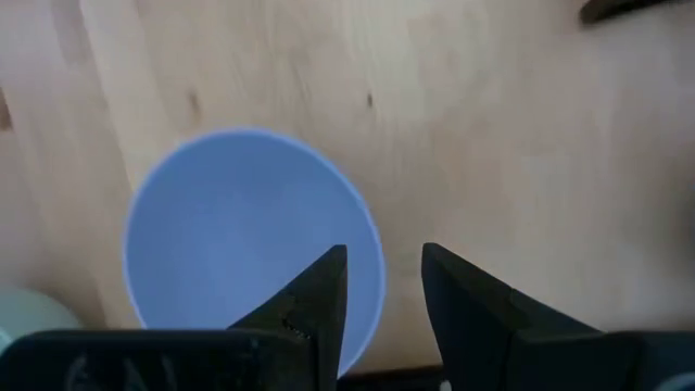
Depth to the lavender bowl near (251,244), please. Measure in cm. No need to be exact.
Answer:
24 cm from the camera.
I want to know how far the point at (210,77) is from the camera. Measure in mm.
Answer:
Somewhere near 246 mm.
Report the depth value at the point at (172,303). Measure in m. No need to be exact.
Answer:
It's 0.22 m away.
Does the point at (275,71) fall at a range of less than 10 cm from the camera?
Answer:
No.
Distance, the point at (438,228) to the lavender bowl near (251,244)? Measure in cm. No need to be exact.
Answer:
I'd say 12 cm.
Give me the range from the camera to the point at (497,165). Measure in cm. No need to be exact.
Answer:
It's about 22 cm away.
